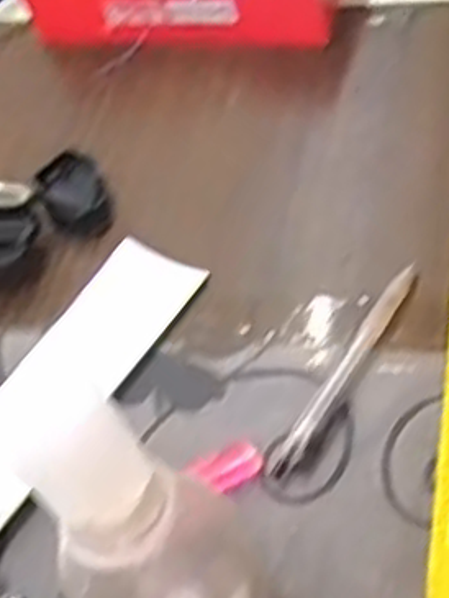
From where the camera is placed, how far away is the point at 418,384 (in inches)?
19.11

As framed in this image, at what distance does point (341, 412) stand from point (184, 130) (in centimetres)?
23.4

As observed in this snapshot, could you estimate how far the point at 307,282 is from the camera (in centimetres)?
54.1

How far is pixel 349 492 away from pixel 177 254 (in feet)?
0.608

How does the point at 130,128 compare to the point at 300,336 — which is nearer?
the point at 300,336

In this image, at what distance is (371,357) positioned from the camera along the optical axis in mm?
505

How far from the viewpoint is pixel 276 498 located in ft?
1.537

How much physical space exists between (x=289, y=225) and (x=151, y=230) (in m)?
0.082

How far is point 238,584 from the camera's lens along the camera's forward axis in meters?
0.372

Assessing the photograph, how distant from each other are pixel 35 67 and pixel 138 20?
0.104 meters

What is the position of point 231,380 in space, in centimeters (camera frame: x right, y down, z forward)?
(0.4, 4.2, 51.3)

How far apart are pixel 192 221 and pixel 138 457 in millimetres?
277

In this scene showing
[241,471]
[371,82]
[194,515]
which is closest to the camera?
[194,515]

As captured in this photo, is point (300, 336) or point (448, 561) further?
point (300, 336)

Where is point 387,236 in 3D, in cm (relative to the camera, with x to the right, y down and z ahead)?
(9.0, -3.5, 54.6)

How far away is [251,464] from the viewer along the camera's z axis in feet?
1.542

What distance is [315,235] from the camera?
0.564 meters

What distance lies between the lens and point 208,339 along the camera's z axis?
0.536m

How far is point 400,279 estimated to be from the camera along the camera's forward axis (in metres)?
0.524

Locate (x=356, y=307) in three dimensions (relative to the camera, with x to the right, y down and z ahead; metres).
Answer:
(0.068, 0.004, 0.513)

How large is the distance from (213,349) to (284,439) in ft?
0.241

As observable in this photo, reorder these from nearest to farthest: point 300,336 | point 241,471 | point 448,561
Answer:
point 448,561 → point 241,471 → point 300,336

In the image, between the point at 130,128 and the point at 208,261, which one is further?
the point at 130,128
